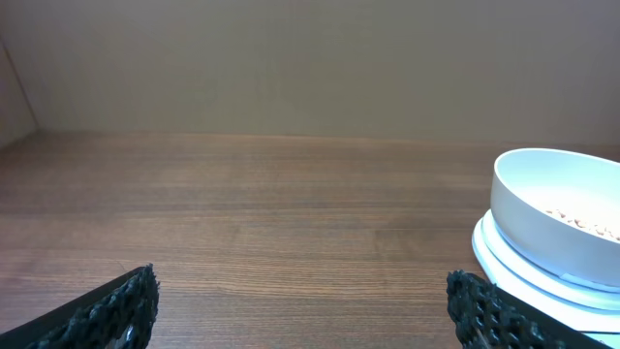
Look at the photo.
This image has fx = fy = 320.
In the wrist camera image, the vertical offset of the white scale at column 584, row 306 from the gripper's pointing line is 14.1 cm down.
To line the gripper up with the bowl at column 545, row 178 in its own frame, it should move 26.5 cm right and 8.6 cm down.
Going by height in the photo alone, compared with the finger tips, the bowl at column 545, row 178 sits higher.
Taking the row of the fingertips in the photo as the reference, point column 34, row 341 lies below it.
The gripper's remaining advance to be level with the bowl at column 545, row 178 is 24.4 cm.
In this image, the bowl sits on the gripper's right.
